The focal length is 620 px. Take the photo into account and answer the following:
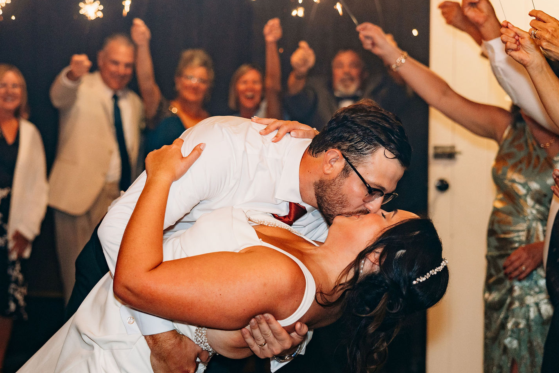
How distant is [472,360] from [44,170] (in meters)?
2.52

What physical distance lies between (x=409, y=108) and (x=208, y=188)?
6.57 feet

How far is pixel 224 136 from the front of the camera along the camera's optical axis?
1692mm

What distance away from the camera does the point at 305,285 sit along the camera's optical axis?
141cm

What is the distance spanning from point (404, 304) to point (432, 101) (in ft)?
4.79

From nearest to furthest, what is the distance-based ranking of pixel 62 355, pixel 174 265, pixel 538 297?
1. pixel 174 265
2. pixel 62 355
3. pixel 538 297

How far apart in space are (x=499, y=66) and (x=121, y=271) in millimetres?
1607

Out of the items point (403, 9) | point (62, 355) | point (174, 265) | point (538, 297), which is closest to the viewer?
point (174, 265)

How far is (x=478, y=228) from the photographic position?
3412 mm

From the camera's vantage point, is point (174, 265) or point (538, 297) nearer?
point (174, 265)

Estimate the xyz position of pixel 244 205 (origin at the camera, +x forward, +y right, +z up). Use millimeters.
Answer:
(1741, -100, -54)

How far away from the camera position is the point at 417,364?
11.2ft

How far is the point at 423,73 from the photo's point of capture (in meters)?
2.87

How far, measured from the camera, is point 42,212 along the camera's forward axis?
323 centimetres

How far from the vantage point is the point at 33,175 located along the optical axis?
321cm

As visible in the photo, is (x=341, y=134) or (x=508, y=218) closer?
(x=341, y=134)

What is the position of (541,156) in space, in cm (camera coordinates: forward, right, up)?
(253, 104, 12)

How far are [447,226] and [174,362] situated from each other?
2.27 meters

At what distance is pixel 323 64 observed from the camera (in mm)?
3366

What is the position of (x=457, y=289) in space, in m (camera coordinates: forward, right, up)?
(3.41, 0.97, -0.56)

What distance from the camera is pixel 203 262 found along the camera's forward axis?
133 centimetres

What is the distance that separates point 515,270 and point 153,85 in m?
1.99

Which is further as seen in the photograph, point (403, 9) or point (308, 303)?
point (403, 9)
